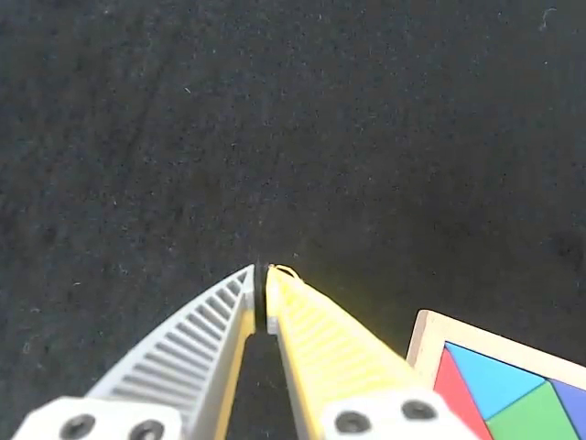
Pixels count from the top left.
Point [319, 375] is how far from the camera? Around 8.5 centimeters
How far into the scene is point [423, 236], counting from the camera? Around 18.9 centimeters
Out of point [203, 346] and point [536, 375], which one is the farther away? Point [536, 375]
